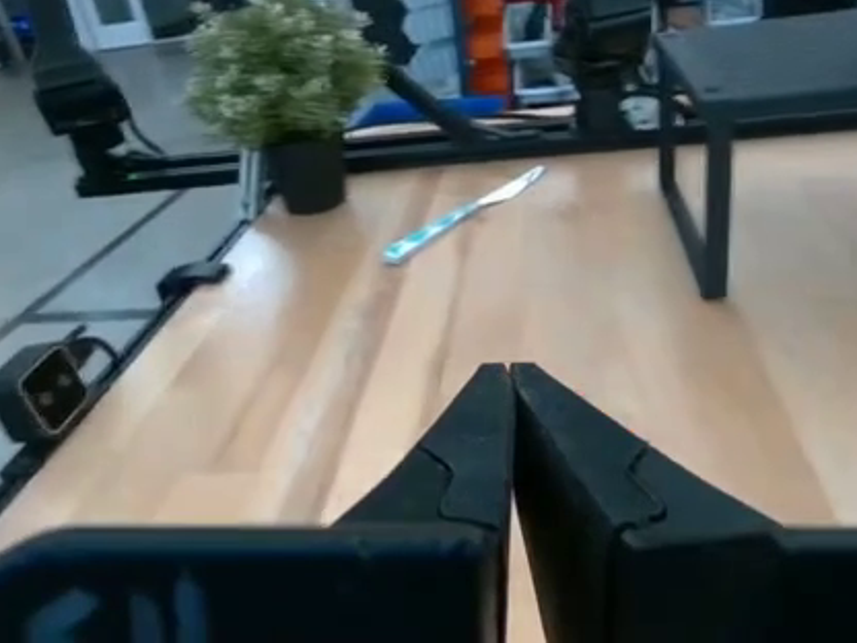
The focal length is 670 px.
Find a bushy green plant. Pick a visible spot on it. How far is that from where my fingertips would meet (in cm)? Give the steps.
Where the fingertips would meet: pixel (504, 388), depth: about 10.9 cm
Bushy green plant: pixel (287, 64), depth: about 57.2 cm
Forward = object depth - fingertip depth = 57.2 - 10.9 = 46.3 cm
Right of the fingertips: about -14.2 cm
Down from the fingertips: about -20.0 cm
Total distance = sqrt(forward^2 + right^2 + down^2) = sqrt(46.3^2 + (-14.2)^2 + (-20.0)^2) = 52.4 cm
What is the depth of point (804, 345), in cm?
38.9
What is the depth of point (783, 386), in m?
0.360
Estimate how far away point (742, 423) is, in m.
0.342
